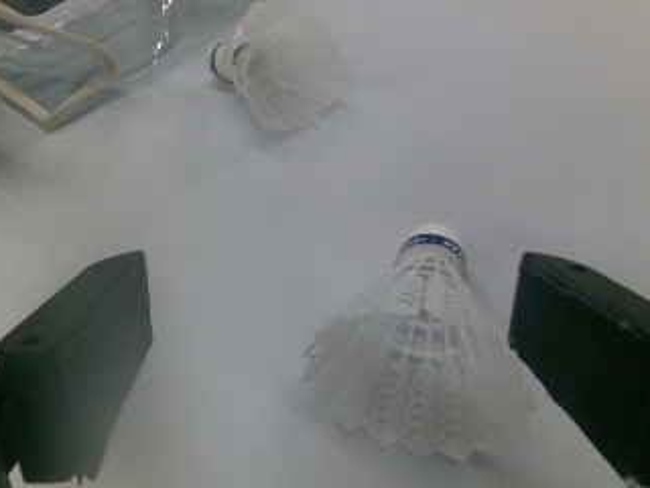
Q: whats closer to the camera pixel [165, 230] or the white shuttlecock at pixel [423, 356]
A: white shuttlecock at pixel [423, 356]
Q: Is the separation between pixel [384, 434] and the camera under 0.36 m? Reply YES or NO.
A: YES
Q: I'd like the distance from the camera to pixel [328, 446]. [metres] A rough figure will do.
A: 0.15
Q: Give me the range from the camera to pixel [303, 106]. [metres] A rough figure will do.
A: 0.28
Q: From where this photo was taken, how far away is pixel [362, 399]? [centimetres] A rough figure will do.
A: 16
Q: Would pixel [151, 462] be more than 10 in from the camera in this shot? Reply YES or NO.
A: NO
